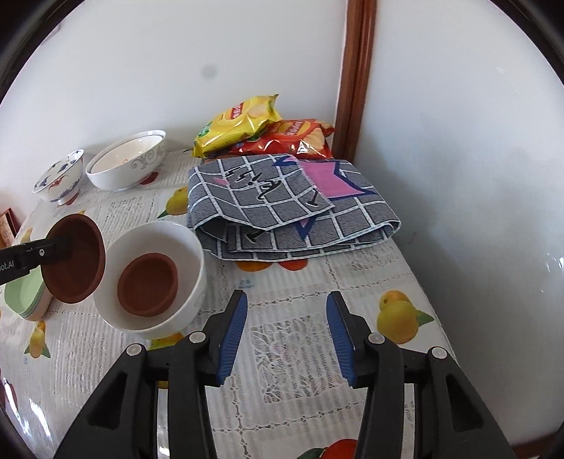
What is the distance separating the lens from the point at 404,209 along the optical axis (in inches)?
16.07

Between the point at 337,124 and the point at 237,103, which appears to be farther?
the point at 337,124

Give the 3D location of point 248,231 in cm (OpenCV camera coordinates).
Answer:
(-3.9, 0.3, 25.5)

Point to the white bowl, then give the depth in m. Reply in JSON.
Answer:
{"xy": [158, 247], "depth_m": 0.211}

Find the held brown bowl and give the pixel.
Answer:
[75,258]

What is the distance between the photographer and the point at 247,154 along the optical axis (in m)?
0.42

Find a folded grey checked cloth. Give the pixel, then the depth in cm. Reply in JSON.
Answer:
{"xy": [290, 205], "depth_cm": 28.2}

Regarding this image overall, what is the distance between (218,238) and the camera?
9.45 inches

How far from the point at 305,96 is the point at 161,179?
39.7cm

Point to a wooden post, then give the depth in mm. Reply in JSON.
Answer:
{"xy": [357, 70], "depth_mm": 417}

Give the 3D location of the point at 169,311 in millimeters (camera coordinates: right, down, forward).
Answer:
(-103, 73, 170)

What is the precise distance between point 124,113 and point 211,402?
60.8 centimetres

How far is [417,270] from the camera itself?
0.38m

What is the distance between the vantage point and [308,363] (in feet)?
0.56

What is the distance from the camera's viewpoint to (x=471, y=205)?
0.802 ft

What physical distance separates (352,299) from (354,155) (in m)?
0.46

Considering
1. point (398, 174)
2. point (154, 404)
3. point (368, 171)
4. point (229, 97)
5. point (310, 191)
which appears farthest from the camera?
point (368, 171)

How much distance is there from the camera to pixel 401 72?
312mm

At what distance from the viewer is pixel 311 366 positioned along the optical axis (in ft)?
0.55

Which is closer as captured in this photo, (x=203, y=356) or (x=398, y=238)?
(x=203, y=356)

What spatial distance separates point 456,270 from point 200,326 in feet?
1.28
